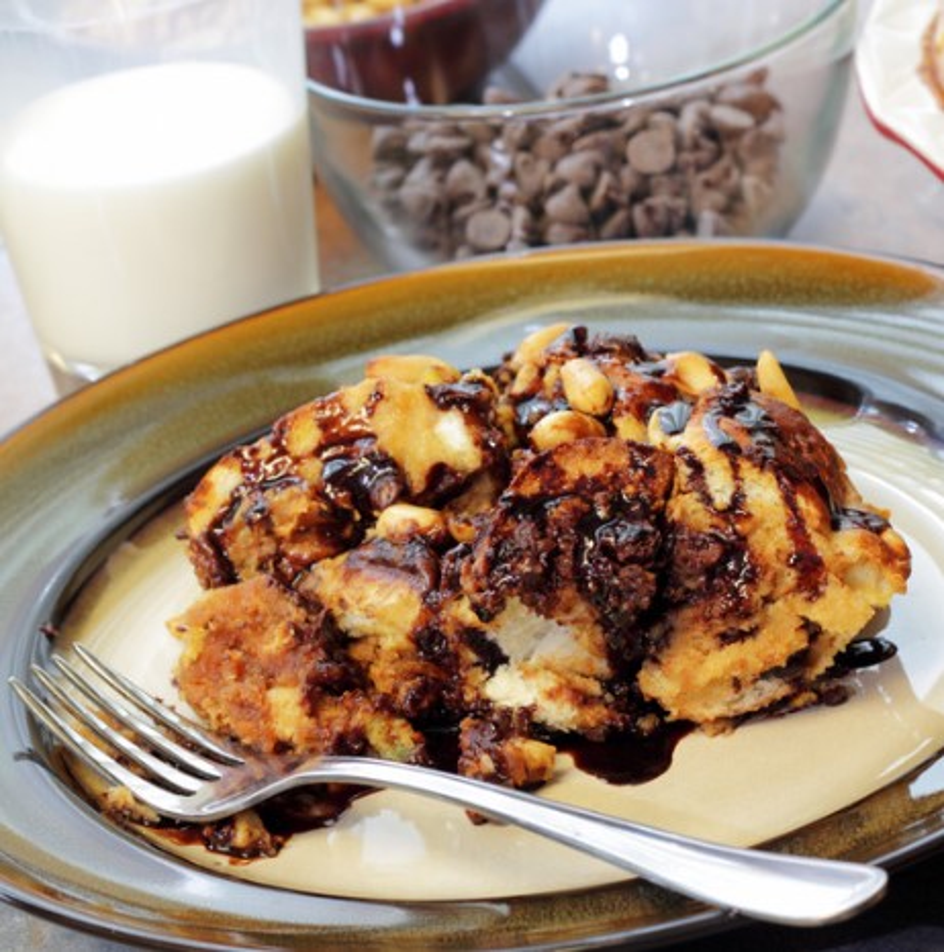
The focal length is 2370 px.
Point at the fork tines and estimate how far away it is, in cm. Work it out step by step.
Position in the image: (121, 730)
Edge pixels: (11, 679), (215, 779)
Apparent size = √((215 - 11)² + (779 - 679)²) = 227 px
True size ≈ 4.9 cm
Depth = focal length × true size / apparent size = 2370 × 4.9 / 227 = 51.2 cm
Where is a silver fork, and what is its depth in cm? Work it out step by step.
Position in the image: (250, 781)
Edge pixels: (11, 683), (875, 897)
Apparent size = √((875 - 11)² + (897 - 683)²) = 890 px
True size ≈ 17.3 cm
Depth = focal length × true size / apparent size = 2370 × 17.3 / 890 = 46.1 cm
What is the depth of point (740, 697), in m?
0.499
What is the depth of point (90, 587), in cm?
57.3
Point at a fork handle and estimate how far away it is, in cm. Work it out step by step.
Position in the image: (646, 848)
Edge pixels: (295, 775), (871, 901)
Apparent size = √((871 - 295)² + (901 - 775)²) = 590 px
True size ≈ 10.6 cm
Depth = focal length × true size / apparent size = 2370 × 10.6 / 590 = 42.6 cm
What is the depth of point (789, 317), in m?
0.616
